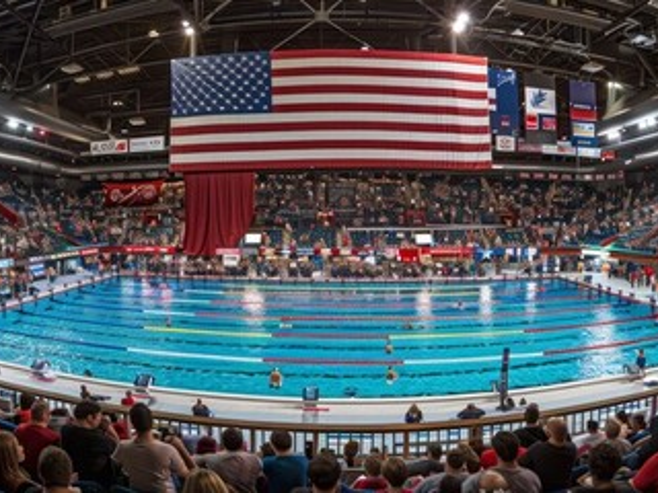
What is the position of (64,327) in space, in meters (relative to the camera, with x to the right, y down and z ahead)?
(-10.23, 3.14, 24.79)

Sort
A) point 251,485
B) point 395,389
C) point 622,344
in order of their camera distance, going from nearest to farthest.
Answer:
point 251,485 → point 395,389 → point 622,344

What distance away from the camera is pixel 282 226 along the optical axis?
46103mm

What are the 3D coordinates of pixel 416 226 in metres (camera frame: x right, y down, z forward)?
(6.20, -1.39, 45.83)

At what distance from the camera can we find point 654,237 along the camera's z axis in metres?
39.4

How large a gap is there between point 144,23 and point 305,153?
560 inches

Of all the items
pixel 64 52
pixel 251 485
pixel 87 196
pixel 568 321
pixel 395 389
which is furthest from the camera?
pixel 87 196

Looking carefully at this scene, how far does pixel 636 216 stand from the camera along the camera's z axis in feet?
148

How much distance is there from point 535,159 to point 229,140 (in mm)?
34503

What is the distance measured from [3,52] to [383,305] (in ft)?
76.5

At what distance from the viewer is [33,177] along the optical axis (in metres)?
50.2

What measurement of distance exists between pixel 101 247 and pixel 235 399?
3738 centimetres

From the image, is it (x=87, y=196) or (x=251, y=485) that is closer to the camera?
(x=251, y=485)

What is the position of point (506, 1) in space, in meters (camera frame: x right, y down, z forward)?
(5.42, -7.50, 19.68)

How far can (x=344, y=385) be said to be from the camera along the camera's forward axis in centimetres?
1742

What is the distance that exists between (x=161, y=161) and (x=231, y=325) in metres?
26.2

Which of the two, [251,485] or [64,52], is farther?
[64,52]

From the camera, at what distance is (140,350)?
2107cm

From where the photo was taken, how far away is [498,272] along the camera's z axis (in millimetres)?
41733

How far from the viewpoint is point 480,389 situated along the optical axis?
16.7 metres

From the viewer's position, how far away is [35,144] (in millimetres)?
42617

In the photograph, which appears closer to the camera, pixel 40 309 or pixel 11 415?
pixel 11 415

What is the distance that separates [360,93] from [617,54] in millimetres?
20292
